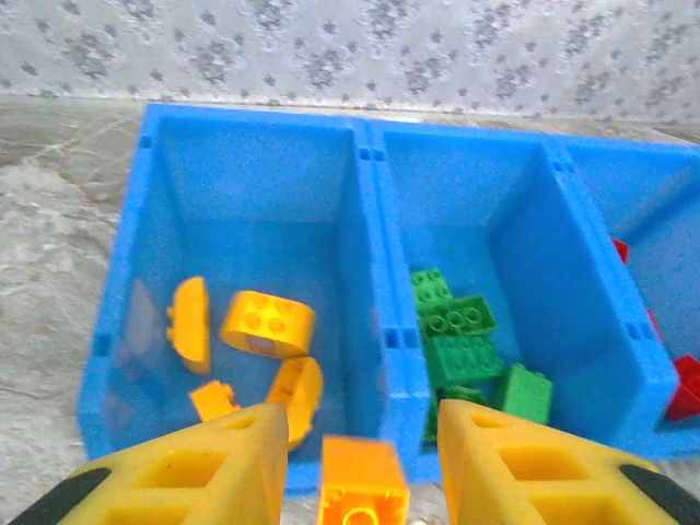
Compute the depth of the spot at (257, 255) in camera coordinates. 36.6 centimeters
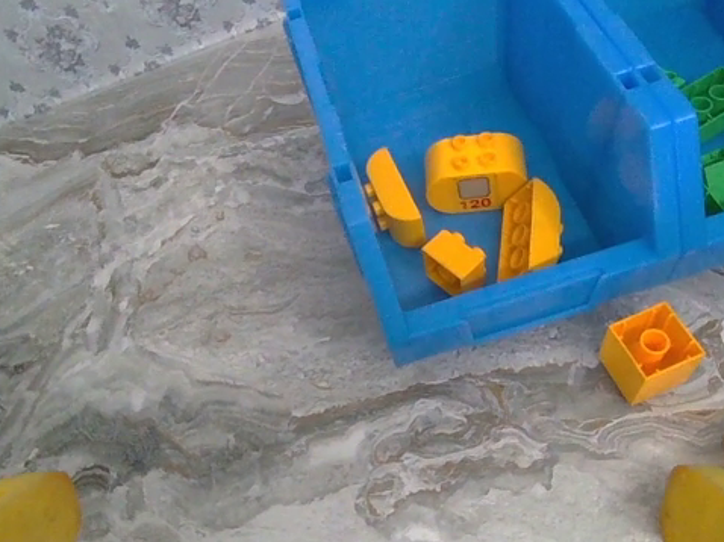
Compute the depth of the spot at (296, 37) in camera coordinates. 35.0 centimeters
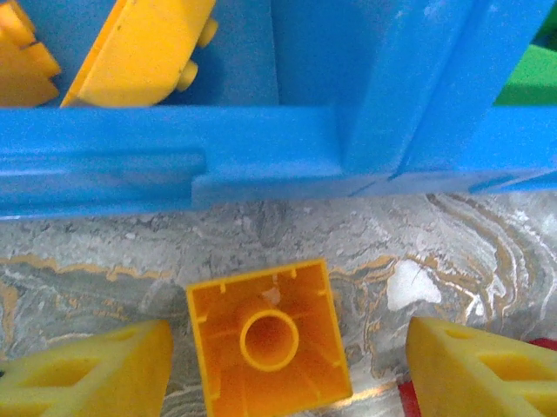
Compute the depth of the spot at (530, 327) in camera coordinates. 13.1 centimeters
